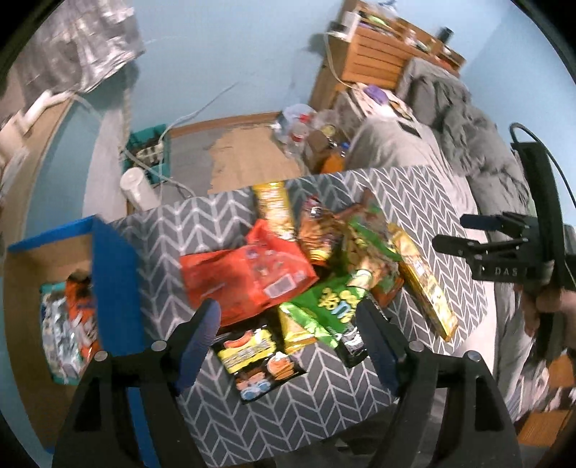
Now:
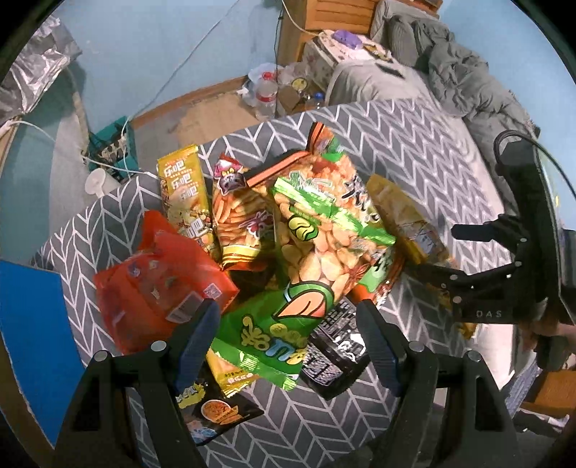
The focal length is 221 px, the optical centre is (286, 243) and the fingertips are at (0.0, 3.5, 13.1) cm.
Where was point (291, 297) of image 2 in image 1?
[355, 276]
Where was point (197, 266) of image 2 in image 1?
[296, 258]
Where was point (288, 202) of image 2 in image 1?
[354, 231]
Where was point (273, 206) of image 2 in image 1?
[346, 231]
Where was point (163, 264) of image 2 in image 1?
[276, 253]
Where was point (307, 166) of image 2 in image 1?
[362, 213]
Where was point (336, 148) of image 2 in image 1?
[377, 206]
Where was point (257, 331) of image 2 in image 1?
[333, 295]
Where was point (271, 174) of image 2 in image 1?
[344, 214]
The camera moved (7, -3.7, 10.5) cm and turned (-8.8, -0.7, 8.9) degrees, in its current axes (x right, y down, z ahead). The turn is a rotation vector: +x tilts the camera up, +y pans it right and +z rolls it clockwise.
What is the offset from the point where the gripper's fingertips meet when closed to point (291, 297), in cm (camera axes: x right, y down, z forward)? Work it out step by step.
In image 1: (355, 276)
Lens distortion: too large to triangulate
Depth ≈ 10.6 cm
Right of the camera = (x - centre x) · depth / focal length = (291 - 286) · 10.6 / 221 = 0.2 cm
Down from the camera = (y - centre y) · depth / focal length = (297 - 243) · 10.6 / 221 = 2.6 cm
From the fingertips = (right, down, depth) - fingertips = (0.2, 2.6, 10.6) - (0.0, 3.5, 13.1) = (0.2, -0.9, -2.5) cm
Would the fingertips close on that exact spot? maybe
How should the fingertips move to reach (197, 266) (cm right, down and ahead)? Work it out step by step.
In image 1: (296, 258)
Lens distortion: small
With the camera's turn undone = (296, 258) rotated by (8.8, 0.7, -8.9) degrees = (298, 222)
Shift in x = 298 - 197 = 101 px
Pixels from centre = 298 - 286 = 12 px
Depth = (focal length · move right - pixels from centre · move ahead) / shift = (221 · 7 - 12 · 10.5) / 101 = (1547 - 126) / 101 = 1421 / 101 = 14.1 cm
Right of the camera ≈ -6.0 cm
Down from the camera ≈ 1.6 cm
From the fingertips = (right, down, depth) - fingertips = (-6.0, 1.6, 14.1) - (0.0, 3.5, 13.1) = (-6.0, -1.9, 1.0) cm
Would the fingertips close on that exact spot? no
